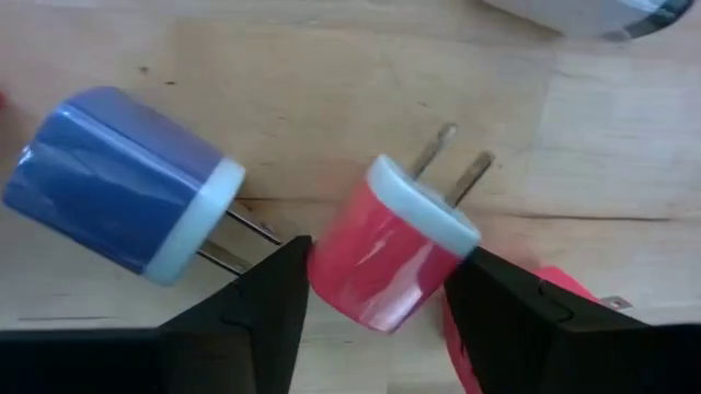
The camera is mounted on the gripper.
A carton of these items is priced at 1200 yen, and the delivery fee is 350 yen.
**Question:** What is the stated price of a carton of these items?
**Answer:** The stated price of a carton is 1200 yen.

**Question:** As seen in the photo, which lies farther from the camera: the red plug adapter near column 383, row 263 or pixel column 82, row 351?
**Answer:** The red plug adapter near column 383, row 263.

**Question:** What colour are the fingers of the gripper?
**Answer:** Black

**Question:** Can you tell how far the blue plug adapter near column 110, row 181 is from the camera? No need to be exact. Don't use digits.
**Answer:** Six centimetres.

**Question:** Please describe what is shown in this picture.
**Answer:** A black gripper holds a red and white plug adapter above a light wooden surface, with a blue and white plug adapter lying to its left.

